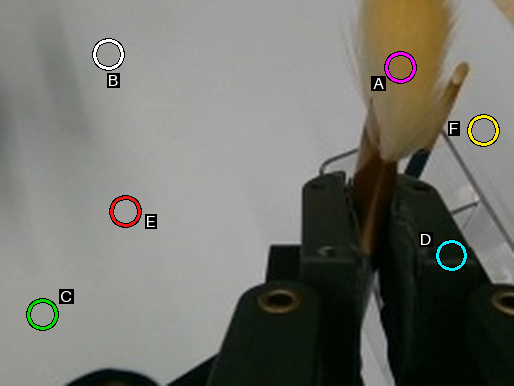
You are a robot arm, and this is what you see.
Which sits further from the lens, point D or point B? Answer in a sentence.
Between point B and point D, the greater distance from the camera belongs to point B.
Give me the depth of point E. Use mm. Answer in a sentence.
The picture puts point E at a depth of 360 millimetres.
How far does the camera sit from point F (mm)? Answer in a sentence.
By my estimate, point F is 347 millimetres from the camera.
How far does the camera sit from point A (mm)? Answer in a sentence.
The picture puts point A at a depth of 78 millimetres.
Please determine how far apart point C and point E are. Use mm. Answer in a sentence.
The 3D distance between point C and point E comes to 78 millimetres.
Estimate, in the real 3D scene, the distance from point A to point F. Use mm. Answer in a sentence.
Between point A and point F, the distance is 301 millimetres.
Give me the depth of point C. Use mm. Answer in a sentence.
The distance between the camera and point C comes out to 338 millimetres.
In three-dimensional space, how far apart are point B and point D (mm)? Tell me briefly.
From point B to point D it is 392 millimetres.
